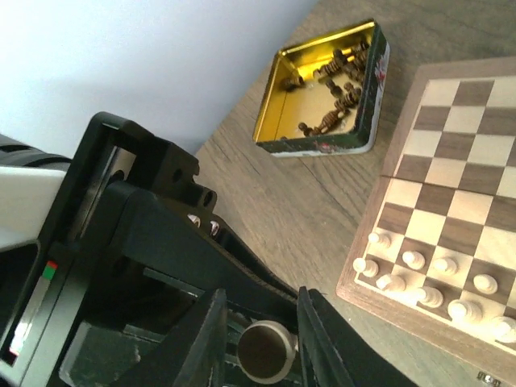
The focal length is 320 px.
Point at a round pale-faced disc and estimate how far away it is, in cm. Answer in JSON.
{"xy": [262, 352], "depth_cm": 9.2}
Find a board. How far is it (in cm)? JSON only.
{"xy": [463, 157], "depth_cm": 30.5}
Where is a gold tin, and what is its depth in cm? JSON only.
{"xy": [322, 146], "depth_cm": 42.1}
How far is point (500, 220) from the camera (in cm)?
27.0
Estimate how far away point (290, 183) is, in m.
0.474
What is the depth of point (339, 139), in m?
0.389
